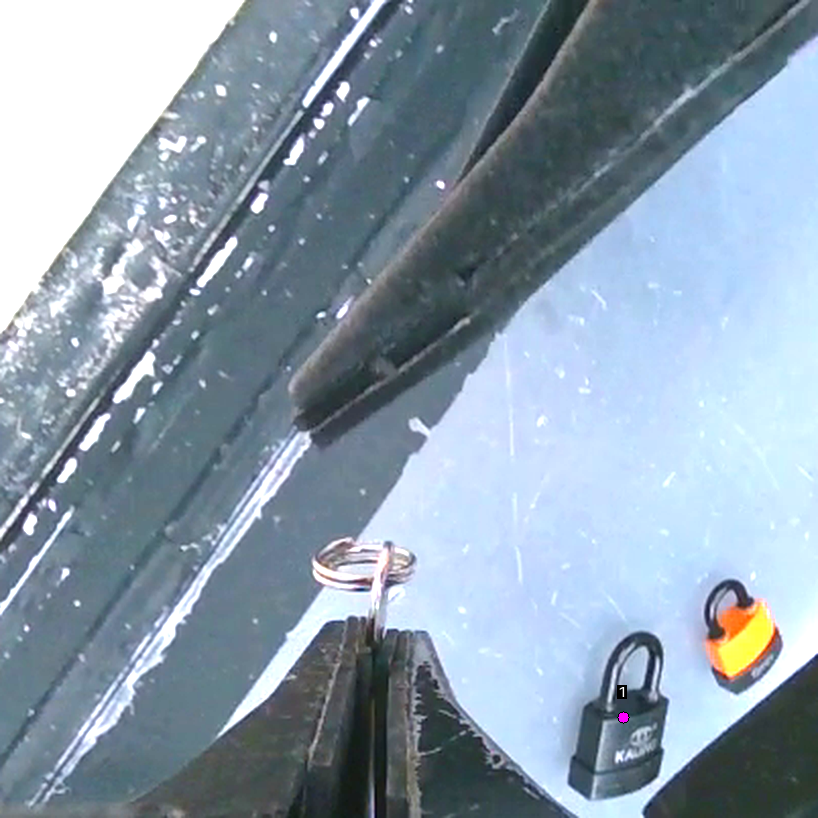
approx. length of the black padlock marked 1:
9.4cm
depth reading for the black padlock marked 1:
46.3cm
